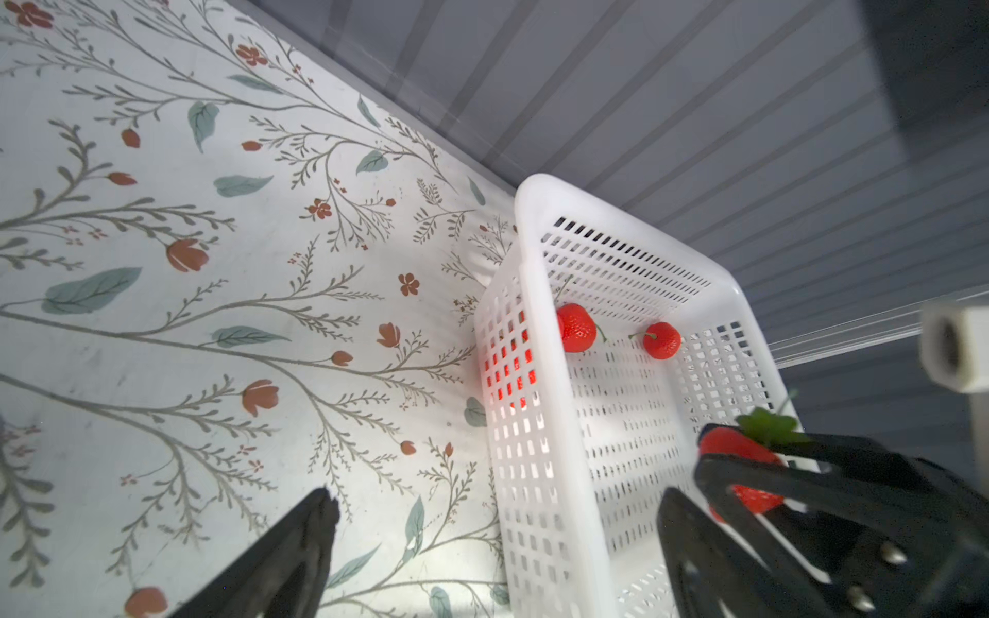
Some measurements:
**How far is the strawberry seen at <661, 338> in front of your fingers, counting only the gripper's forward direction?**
10.6in more.

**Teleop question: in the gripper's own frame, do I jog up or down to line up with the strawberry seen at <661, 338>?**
In the gripper's frame, pointing straight at the strawberry seen at <661, 338> requires the gripper to move down.

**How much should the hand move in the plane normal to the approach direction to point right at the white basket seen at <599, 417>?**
It's 3.8in right and 5.4in down in the gripper's frame.

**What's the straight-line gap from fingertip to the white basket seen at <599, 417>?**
The fingertips are 9.6in from the white basket.

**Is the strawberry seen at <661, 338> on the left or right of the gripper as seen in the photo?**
right

